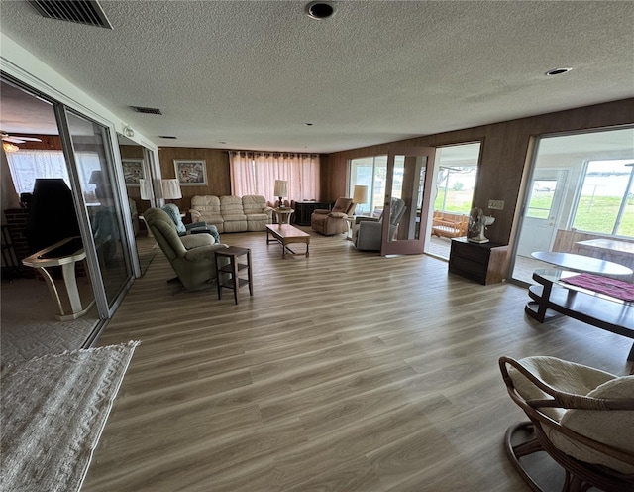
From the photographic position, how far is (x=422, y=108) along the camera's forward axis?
3.03 m

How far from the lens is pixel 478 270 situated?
3.71 m

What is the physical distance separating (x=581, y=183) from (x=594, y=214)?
0.49m

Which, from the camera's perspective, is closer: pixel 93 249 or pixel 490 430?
pixel 490 430

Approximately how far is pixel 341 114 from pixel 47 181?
3783mm

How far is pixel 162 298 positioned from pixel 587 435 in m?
3.61

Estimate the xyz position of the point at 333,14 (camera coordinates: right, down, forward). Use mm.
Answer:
(83, -1170, 1285)

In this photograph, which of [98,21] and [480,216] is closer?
[98,21]

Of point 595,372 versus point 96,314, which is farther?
point 96,314

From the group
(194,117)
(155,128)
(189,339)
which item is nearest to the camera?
(189,339)

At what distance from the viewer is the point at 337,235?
6789 millimetres

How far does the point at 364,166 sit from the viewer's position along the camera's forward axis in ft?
24.3

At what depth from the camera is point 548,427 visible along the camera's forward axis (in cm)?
112

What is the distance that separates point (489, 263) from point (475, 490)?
9.91ft

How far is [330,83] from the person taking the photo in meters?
2.26

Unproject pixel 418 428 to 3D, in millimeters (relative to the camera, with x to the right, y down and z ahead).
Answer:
(607, 1087, 1519)

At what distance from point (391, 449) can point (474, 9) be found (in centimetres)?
231

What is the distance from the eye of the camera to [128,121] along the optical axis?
12.6 ft

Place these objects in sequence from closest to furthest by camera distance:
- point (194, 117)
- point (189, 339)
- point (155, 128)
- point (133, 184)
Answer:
point (189, 339) < point (194, 117) < point (155, 128) < point (133, 184)

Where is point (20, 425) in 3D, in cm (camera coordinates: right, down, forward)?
(-172, 104, 147)

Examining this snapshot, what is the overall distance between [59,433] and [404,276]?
3846mm

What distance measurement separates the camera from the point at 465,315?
280 centimetres

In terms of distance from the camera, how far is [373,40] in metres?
1.54
